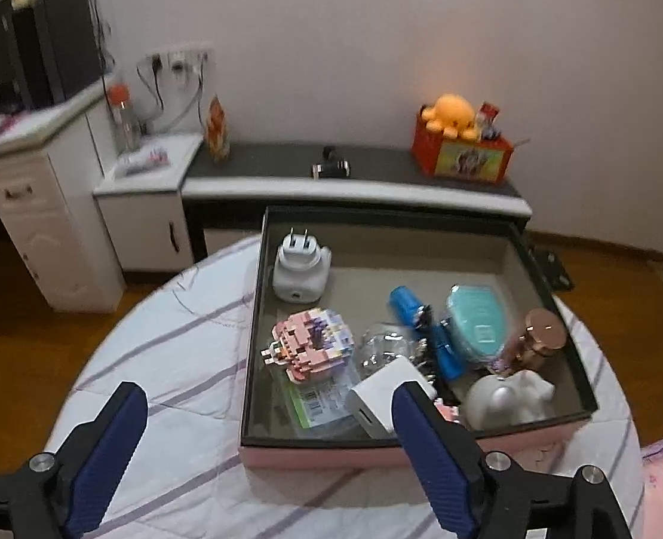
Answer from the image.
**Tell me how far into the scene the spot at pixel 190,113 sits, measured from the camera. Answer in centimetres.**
119.0 centimetres

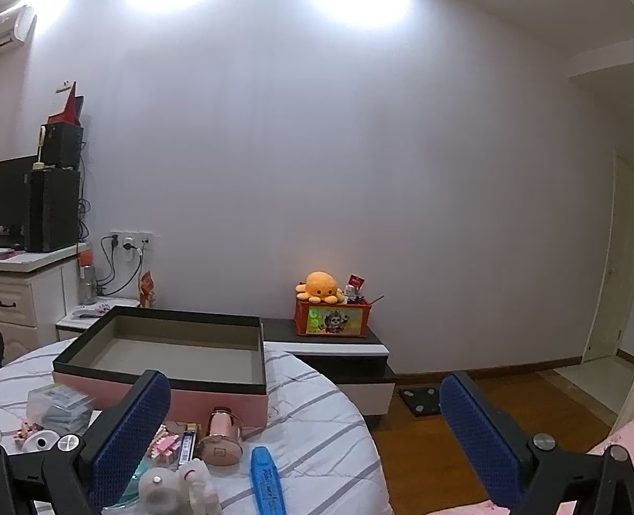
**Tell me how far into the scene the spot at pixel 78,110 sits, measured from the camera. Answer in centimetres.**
111.4 centimetres

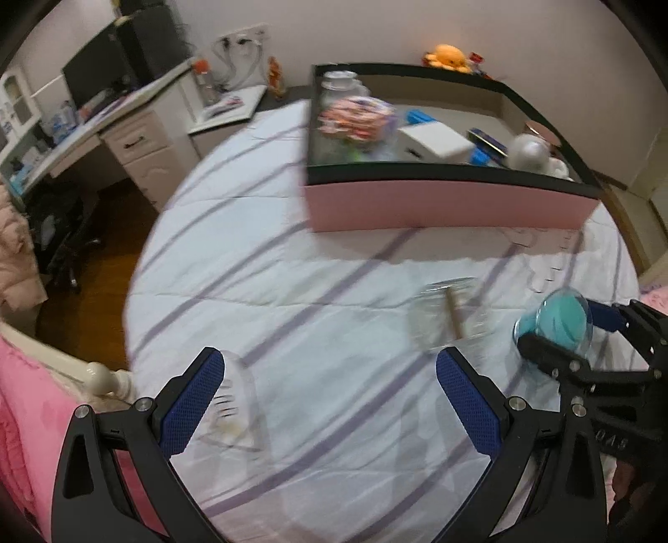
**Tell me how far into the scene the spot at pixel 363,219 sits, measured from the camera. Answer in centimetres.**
17.3 centimetres

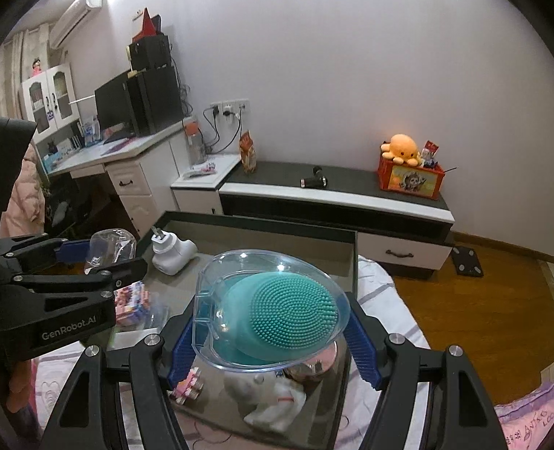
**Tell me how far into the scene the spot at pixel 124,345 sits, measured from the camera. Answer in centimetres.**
14.9 centimetres

